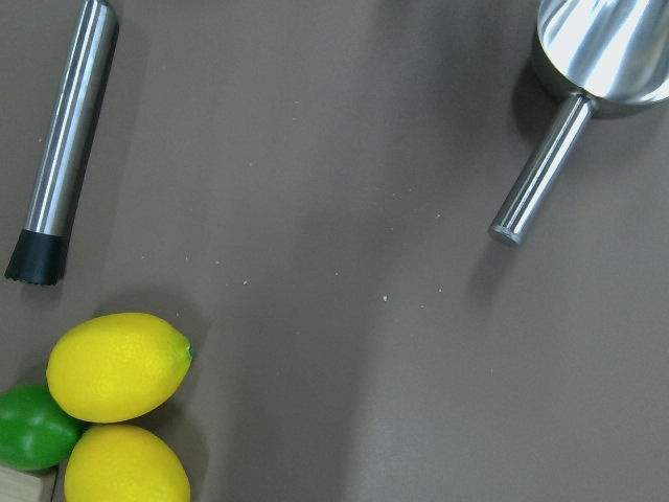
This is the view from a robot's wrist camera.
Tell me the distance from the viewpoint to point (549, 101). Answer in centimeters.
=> 32.2
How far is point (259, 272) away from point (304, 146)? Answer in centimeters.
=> 9.3
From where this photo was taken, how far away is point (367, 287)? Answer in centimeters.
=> 32.9
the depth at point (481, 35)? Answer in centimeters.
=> 32.9
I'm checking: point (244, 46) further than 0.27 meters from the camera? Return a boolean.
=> true
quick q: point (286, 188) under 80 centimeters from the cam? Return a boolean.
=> true
